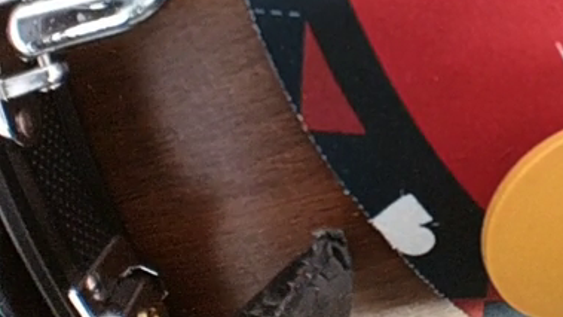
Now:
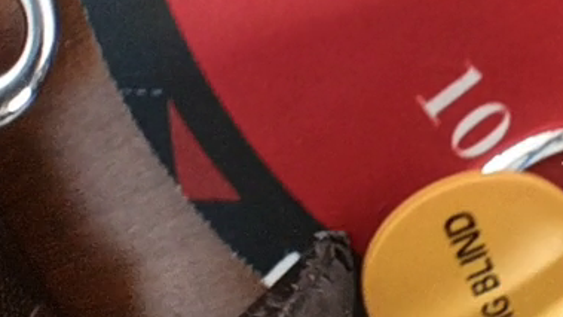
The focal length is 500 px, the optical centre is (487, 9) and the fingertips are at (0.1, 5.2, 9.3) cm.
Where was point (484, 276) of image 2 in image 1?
out of view
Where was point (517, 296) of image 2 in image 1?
out of view
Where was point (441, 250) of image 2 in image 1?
out of view
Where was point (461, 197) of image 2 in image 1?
out of view
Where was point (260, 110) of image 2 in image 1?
[402, 42]
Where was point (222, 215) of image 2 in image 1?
[341, 148]
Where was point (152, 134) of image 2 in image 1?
[280, 59]
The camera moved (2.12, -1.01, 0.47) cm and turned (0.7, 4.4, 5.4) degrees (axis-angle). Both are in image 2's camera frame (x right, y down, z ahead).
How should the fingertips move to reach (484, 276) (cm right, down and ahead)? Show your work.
Match in image 1: out of view, so can't triangulate
Estimated depth: about 9.0 cm
Right of the camera: about -0.1 cm
Down from the camera: about 5.3 cm
Offset = (right, down, depth) - fingertips = (-0.1, 5.3, 9.0) - (0.1, 5.2, 9.3) = (-0.2, 0.1, -0.3) cm
Between the fingers? yes
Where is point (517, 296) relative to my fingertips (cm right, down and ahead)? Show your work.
Match in image 1: out of view, so can't triangulate
Estimated depth: about 9.3 cm
Right of the camera: about 0.6 cm
Down from the camera: about 6.0 cm
Offset = (right, down, depth) - fingertips = (0.6, 6.0, 9.3) - (0.1, 5.2, 9.3) = (0.5, 0.8, 0.0) cm
Between the fingers? yes
